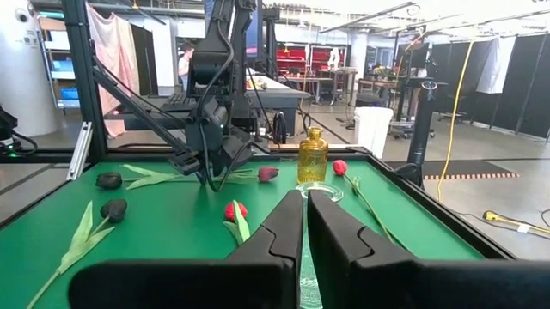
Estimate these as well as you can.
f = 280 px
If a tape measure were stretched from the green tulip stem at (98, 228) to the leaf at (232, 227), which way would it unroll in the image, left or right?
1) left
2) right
2) right
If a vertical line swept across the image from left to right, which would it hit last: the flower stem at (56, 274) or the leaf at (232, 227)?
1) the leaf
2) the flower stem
1) the leaf
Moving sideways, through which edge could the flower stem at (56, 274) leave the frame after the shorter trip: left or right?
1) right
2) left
2) left
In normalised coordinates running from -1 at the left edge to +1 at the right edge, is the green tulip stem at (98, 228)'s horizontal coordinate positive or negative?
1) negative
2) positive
1) negative
